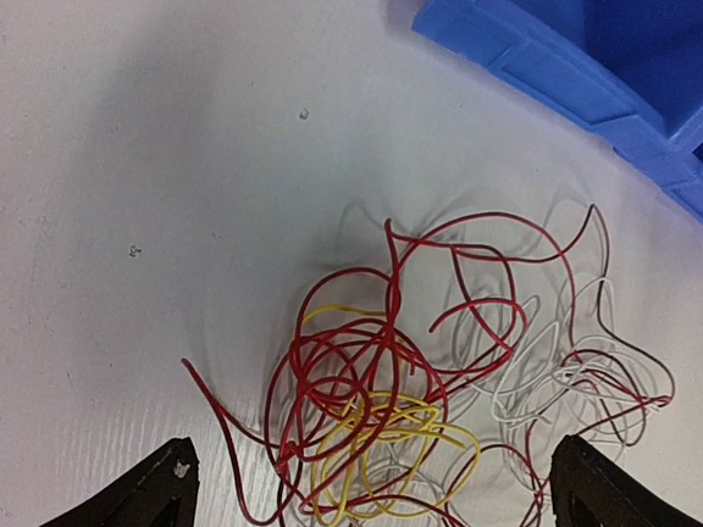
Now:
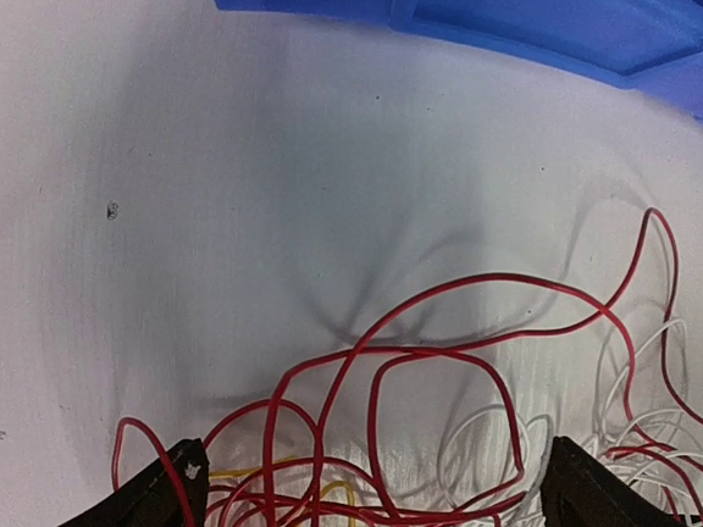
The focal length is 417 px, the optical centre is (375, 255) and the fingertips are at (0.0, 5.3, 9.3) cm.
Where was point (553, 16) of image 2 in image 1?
[562, 83]
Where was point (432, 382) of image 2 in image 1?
[464, 272]
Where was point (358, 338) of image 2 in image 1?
[422, 234]
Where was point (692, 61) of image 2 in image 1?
[628, 120]
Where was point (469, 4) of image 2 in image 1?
[528, 68]
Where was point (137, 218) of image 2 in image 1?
[321, 126]
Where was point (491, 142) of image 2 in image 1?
[512, 147]
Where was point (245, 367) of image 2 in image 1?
[348, 243]
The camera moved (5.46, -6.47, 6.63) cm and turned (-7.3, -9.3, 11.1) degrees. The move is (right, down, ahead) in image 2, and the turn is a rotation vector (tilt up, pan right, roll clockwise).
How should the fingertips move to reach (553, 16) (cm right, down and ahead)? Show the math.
Match in image 1: (562, 83)
Lens distortion: too large to triangulate
Depth by eye ≈ 7.6 cm
Right of the camera ≈ 3.9 cm
Down from the camera ≈ -5.3 cm
From the fingertips = (right, down, depth) − fingertips = (3.9, -5.3, 7.6) − (0.0, 5.3, 9.3) = (3.9, -10.6, -1.7) cm
Between the fingers? no
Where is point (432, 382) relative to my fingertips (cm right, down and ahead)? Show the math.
Match in image 1: (464, 272)
Lens distortion: small
Without the rotation = (464, 272) rotated by (7.3, 9.3, -11.1) degrees = (535, 193)
Disparity in y = 193 − 382 = -189 px
Pixels from centre = 193 − 255 = -62 px
Depth = (focal length × move down − pixels from centre × move ahead) / disparity = (417 × (-6.47) − (-62) × 6.63) / (-189) = (-2697.99 − (-411.06)) / (-189) = -2286.93 / (-189) = 12.1 cm
Right of the camera = (x − centre x) × depth / focal length = (432 − 375) × 12.1 / 417 = 1.7 cm
Down from the camera = (y − centre y) × depth / focal length = (382 − 255) × 12.1 / 417 = 3.7 cm
From the fingertips = (right, down, depth) − fingertips = (1.7, 3.7, 12.1) − (0.0, 5.3, 9.3) = (1.7, -1.6, 2.8) cm
Between the fingers? no
